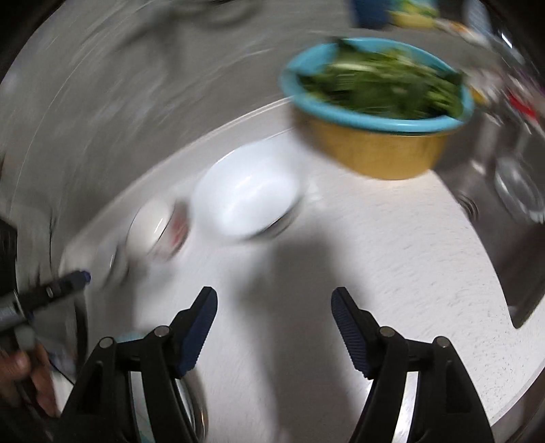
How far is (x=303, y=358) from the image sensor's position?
0.198 meters

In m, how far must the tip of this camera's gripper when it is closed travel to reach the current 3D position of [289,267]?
0.131

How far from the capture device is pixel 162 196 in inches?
17.06

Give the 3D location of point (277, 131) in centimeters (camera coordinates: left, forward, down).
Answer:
(-0.8, 37.6, -20.7)

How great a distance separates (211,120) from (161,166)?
0.473 ft

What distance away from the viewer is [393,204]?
0.797 feet

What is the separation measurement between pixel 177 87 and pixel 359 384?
51.3cm

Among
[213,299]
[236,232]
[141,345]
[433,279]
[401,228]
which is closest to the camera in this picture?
[141,345]

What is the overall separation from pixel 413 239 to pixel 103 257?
56.3cm

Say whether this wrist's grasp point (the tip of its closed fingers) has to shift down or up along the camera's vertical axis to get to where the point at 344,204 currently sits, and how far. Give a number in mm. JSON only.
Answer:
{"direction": "up", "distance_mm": 79}

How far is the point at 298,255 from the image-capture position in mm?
261

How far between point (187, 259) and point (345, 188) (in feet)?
0.874

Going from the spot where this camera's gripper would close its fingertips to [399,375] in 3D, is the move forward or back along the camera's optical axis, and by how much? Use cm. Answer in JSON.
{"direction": "back", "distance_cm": 8.2}

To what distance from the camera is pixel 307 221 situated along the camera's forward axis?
27.9 cm

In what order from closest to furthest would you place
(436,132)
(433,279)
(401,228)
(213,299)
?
(213,299) < (436,132) < (433,279) < (401,228)

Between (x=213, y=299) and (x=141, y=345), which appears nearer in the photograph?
(x=141, y=345)

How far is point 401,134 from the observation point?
0.520 ft

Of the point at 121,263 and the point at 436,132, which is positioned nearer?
the point at 436,132

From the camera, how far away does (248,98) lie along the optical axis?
327 mm

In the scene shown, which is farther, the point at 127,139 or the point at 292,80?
the point at 127,139

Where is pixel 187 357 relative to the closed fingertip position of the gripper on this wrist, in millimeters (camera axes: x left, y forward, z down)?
(34, -62, 11)

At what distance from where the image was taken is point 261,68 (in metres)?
0.285

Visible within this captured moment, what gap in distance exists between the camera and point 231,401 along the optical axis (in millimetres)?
188

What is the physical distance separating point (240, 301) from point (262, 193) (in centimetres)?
17.1

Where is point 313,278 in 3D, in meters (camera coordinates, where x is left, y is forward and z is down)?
(-0.048, 0.241, 0.051)

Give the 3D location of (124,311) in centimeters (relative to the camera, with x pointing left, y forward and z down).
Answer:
(29.4, 31.9, 15.0)

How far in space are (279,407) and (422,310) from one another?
0.192 metres
